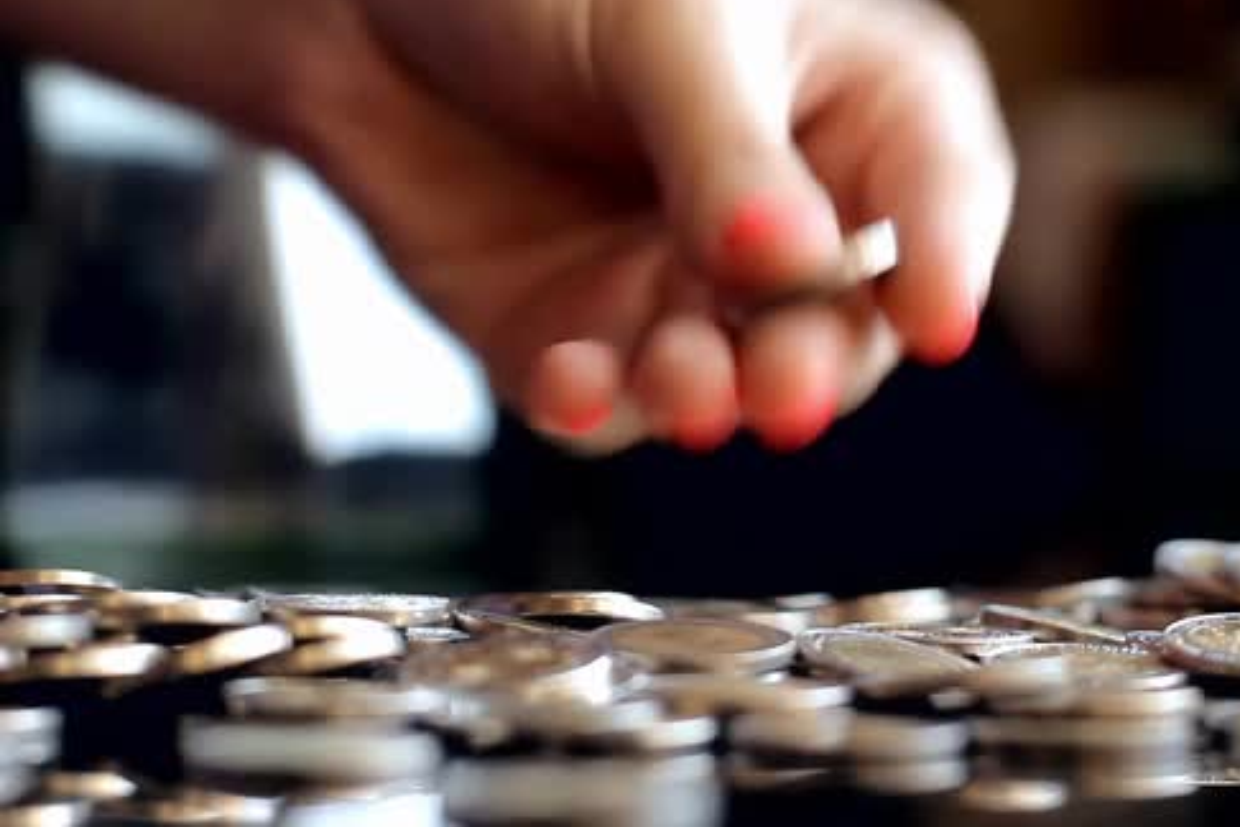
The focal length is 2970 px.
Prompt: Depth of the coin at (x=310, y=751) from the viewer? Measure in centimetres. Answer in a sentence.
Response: The camera sees the coin at (x=310, y=751) at a depth of 29.3 cm.

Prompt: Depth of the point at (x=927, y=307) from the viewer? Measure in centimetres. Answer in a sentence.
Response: The camera sees the point at (x=927, y=307) at a depth of 37.4 cm.

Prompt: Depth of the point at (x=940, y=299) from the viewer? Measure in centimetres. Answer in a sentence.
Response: The camera sees the point at (x=940, y=299) at a depth of 37.4 cm.

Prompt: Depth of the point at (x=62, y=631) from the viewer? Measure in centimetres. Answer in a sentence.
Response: The camera sees the point at (x=62, y=631) at a depth of 33.0 cm.

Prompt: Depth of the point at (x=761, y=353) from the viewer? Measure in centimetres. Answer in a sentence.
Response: The camera sees the point at (x=761, y=353) at a depth of 37.6 cm.

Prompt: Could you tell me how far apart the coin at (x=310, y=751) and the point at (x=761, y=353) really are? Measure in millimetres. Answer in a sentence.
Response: Taking depth into account, the coin at (x=310, y=751) and the point at (x=761, y=353) are 103 mm apart.

